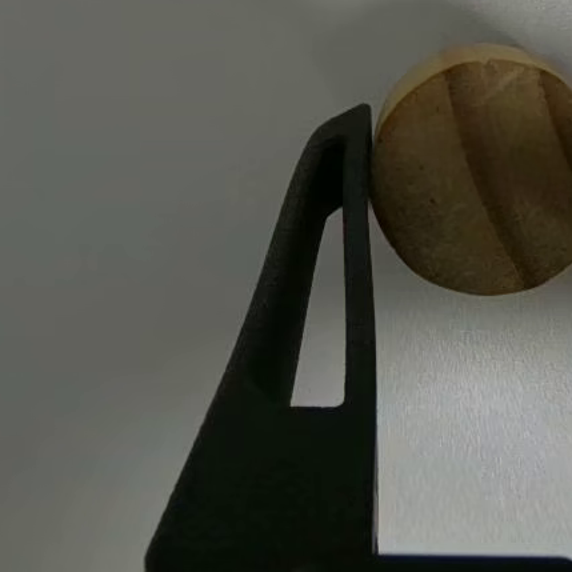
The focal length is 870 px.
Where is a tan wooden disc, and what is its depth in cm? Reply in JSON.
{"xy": [490, 174], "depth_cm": 11.5}
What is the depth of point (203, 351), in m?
0.164
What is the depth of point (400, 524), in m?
0.170
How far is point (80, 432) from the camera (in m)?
0.168
